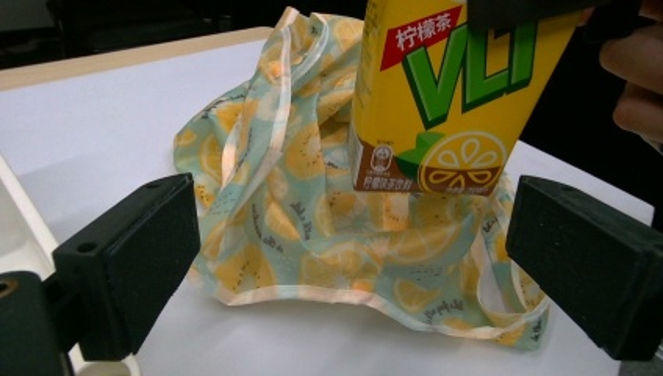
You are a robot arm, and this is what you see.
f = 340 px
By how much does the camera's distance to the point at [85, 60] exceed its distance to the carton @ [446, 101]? 277 mm.
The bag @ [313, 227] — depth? 199 mm.
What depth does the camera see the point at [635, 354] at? 65 mm.
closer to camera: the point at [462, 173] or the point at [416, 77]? The point at [416, 77].
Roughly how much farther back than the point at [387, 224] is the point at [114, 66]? 182 mm.
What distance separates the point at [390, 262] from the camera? 168 mm.
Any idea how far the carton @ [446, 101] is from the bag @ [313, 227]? 107 mm.
